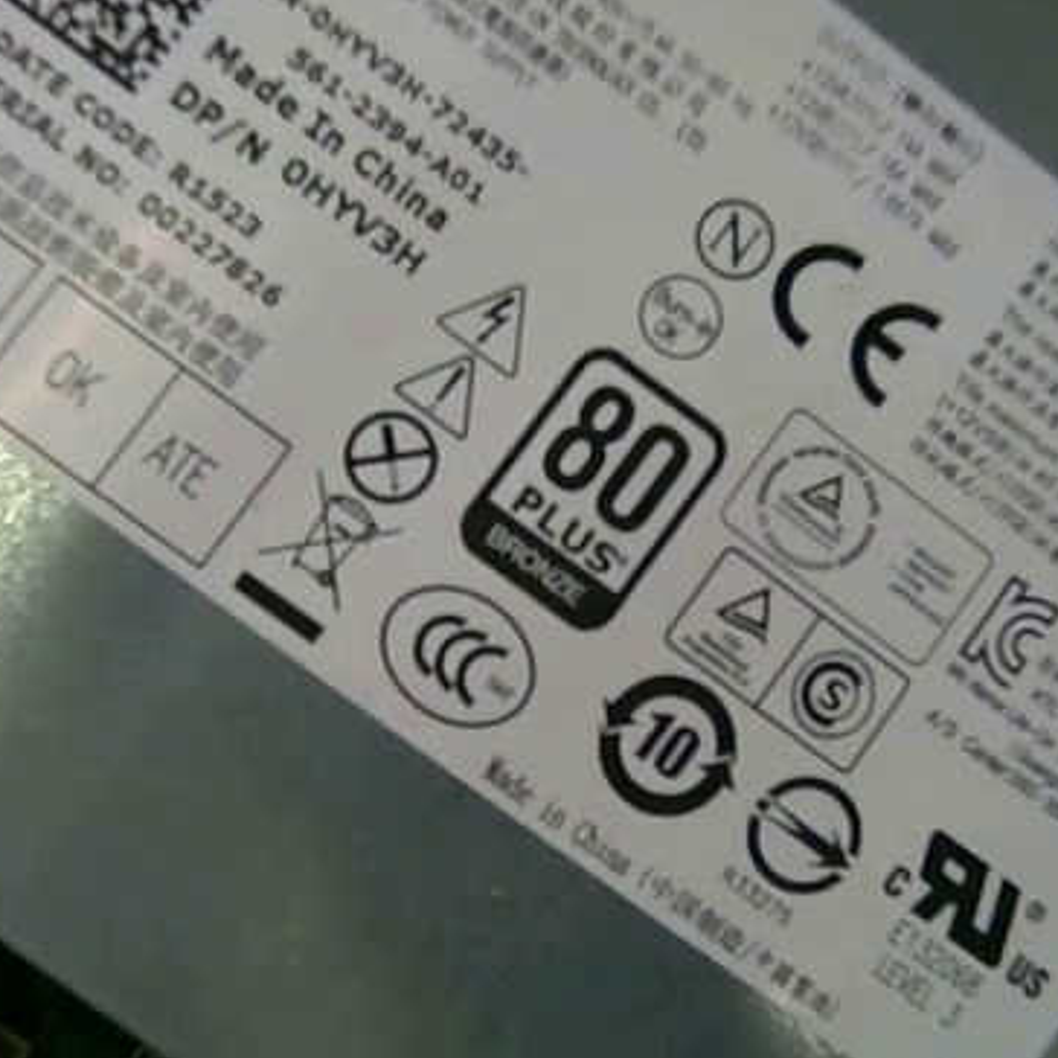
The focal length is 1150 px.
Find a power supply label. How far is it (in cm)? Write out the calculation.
Position in the image: (495, 280)
Edges: (326, 681), (829, 5)
Size in the image = √((829 − 326)² + (681 − 5)²) = 843 px
Physical size ≈ 4.2 cm
Distance = focal length × physical size / size in the image = 1150 × 4.2 / 843 = 5.7 cm
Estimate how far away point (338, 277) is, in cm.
5.5
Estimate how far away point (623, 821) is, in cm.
5.6
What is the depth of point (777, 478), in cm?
5.7
